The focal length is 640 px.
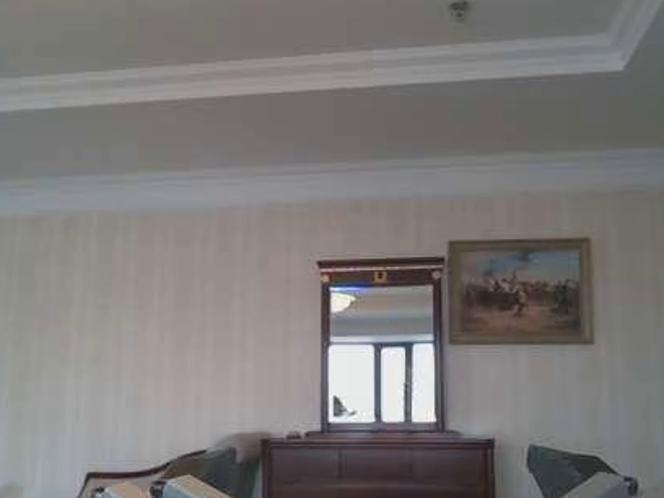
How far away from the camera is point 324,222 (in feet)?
12.849

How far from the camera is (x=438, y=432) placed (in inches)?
136.91

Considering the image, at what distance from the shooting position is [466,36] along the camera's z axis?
284.9 centimetres

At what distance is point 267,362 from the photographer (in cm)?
376.2

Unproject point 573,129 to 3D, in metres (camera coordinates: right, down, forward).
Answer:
(1.280, -0.628, 3.430)

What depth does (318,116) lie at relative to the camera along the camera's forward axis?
3.314 meters

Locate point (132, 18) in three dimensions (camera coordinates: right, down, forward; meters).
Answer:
(-0.808, -0.929, 2.724)

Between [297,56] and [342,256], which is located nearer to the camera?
[297,56]

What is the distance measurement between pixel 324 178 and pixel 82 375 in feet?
6.273

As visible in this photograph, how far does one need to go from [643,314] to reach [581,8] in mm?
1743

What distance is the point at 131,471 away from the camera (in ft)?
11.942

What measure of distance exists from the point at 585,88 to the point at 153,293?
2.662m

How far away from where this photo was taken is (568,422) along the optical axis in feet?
11.270

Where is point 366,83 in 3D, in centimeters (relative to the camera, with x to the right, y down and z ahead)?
(16.2, -74.6, 300.6)

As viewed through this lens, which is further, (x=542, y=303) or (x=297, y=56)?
(x=542, y=303)

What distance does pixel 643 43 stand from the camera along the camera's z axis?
266.8cm

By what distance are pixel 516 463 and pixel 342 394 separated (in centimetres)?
103.1

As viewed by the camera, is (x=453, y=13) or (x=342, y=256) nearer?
(x=453, y=13)

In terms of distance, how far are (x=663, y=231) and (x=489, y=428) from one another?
1.493m

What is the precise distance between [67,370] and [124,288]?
608mm

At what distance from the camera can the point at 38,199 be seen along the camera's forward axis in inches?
166.35
